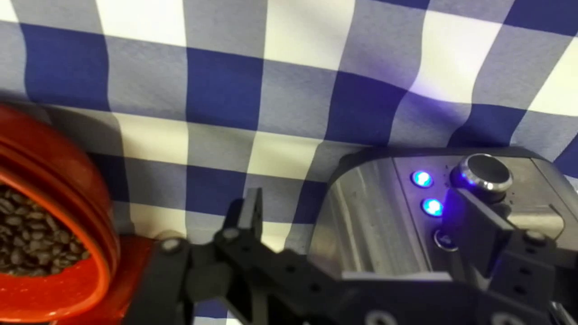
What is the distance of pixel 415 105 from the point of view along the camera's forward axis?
18.7 centimetres

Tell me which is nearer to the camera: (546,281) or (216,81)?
(546,281)

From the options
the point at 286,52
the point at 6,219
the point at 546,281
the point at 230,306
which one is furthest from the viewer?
the point at 6,219

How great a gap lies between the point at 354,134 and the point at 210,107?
0.283ft

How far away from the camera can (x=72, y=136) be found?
20.1 cm

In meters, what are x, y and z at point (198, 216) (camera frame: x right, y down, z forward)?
(-0.070, 0.040, 0.251)

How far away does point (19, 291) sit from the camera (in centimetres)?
22.1

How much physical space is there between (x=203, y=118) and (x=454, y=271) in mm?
149

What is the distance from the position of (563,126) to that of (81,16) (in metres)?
0.27

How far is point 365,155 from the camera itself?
0.20m

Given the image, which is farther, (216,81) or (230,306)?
(216,81)

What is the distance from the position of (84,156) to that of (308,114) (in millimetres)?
132

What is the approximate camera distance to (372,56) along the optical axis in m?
0.17

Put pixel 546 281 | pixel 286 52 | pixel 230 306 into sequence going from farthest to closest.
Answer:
pixel 286 52
pixel 230 306
pixel 546 281

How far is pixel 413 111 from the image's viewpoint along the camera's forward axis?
0.19 metres

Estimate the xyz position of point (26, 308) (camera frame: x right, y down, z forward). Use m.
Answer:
(-0.172, 0.094, 0.216)

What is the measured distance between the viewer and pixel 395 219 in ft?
0.51

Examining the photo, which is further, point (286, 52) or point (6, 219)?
point (6, 219)

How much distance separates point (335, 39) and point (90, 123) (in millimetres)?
149

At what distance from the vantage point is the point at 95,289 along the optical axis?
0.663 ft

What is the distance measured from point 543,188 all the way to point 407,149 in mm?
68

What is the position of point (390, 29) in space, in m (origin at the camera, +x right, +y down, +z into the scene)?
(0.048, -0.065, 0.159)

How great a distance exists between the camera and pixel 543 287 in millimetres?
84
